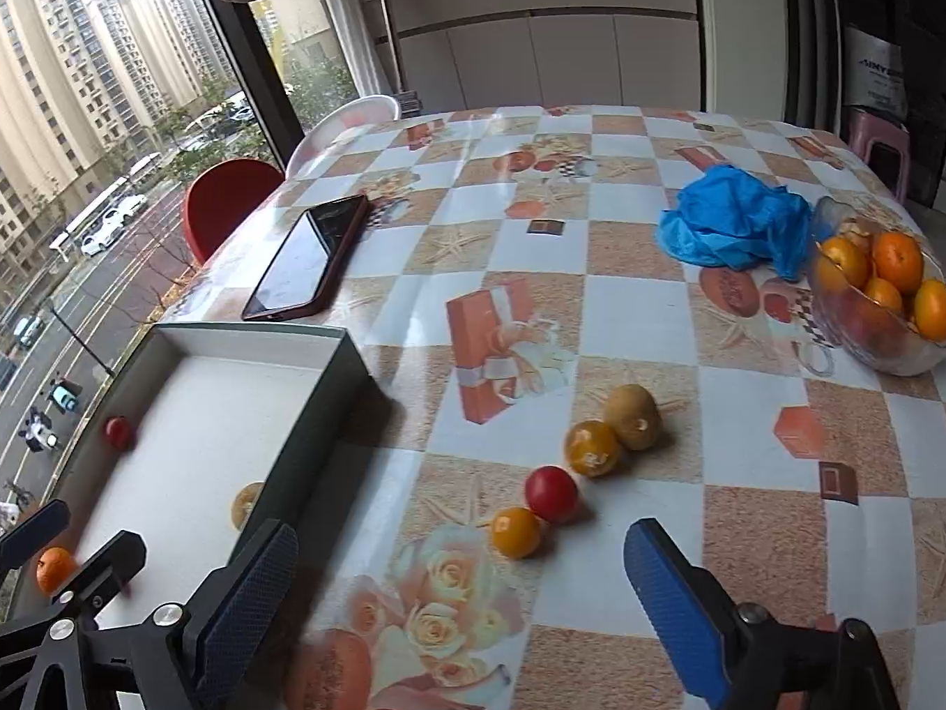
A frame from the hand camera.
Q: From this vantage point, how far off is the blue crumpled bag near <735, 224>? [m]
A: 0.214
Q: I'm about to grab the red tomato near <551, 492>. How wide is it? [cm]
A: 2.1
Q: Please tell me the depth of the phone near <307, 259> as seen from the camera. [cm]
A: 32.4
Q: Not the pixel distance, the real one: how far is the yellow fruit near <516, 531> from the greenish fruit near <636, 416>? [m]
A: 0.067
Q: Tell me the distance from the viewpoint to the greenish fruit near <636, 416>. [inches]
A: 6.5
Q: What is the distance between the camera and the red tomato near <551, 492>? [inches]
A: 6.2
